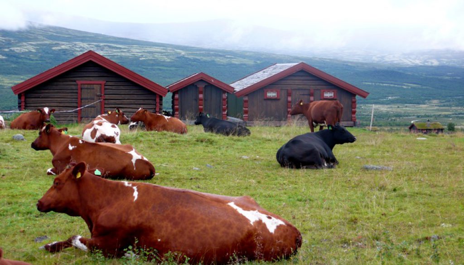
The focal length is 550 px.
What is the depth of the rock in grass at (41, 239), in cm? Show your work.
Endpoints: (34, 240), (48, 237)
Real size ~ 19.8 cm
Apparent size = sqrt((48 - 34)**2 + (240 - 237)**2) = 14 px
Depth = focal length * real size / apparent size = 550 * 19.8 / 14 = 777.9 cm
